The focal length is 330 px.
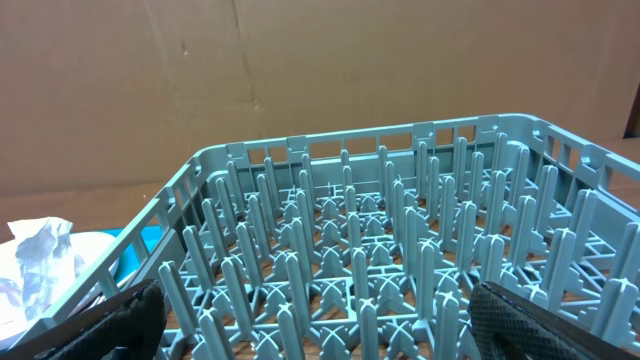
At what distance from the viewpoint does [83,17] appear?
0.54 m

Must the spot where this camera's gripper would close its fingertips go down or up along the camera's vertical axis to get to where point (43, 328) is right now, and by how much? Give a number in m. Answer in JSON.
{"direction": "down", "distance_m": 0.065}

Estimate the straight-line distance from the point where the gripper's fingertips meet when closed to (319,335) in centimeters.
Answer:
20.6

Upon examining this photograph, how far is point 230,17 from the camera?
20.89 inches

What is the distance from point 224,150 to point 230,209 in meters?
0.10

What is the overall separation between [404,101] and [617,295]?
0.43 metres

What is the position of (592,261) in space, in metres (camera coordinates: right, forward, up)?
(0.278, 0.324, -0.084)

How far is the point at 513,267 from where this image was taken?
323 mm

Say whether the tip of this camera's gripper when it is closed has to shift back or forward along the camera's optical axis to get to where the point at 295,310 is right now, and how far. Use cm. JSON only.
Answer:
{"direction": "forward", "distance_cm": 17.9}

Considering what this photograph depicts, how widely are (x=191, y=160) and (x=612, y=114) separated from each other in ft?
2.39

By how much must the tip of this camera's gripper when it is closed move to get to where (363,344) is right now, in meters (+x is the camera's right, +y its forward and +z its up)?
(0.032, 0.126, -0.078)

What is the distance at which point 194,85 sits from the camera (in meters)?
0.58

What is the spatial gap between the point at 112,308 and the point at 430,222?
1.336 ft

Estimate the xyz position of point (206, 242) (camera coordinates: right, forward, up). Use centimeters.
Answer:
(-14.1, 41.2, -8.1)

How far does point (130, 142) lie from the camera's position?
63.2 centimetres

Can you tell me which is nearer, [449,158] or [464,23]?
[449,158]

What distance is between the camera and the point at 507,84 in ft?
1.85

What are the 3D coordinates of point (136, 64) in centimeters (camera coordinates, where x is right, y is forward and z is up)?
(-31.8, 56.7, 20.1)

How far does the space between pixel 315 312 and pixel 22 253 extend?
11.62 inches

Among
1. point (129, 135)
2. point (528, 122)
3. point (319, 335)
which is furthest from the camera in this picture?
point (129, 135)

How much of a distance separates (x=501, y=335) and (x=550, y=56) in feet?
2.06

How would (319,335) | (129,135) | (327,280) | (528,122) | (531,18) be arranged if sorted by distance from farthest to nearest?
(129,135), (531,18), (528,122), (327,280), (319,335)

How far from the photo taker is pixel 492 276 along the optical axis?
265 mm

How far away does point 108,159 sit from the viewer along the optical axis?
2.132ft

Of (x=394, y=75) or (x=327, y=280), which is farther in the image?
(x=394, y=75)

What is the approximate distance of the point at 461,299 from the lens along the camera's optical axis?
295 mm

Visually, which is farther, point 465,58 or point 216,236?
point 465,58
